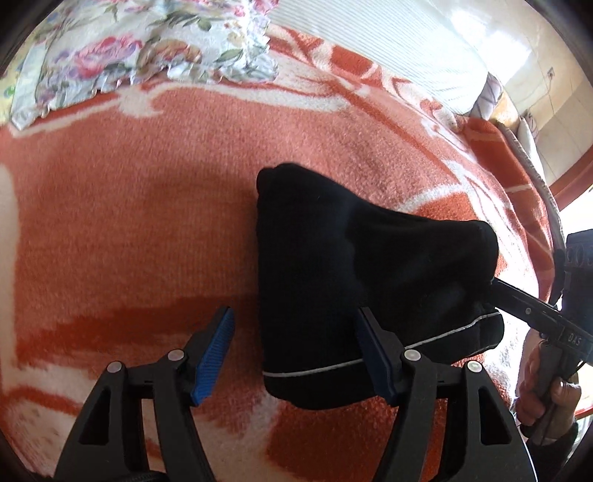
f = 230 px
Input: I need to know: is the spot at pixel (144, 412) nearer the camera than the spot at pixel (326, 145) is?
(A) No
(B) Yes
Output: (B) Yes
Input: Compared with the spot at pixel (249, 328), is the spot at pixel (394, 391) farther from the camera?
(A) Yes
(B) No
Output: (B) No
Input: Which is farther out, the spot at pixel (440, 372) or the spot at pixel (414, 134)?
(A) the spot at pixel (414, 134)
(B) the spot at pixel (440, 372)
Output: (A) the spot at pixel (414, 134)
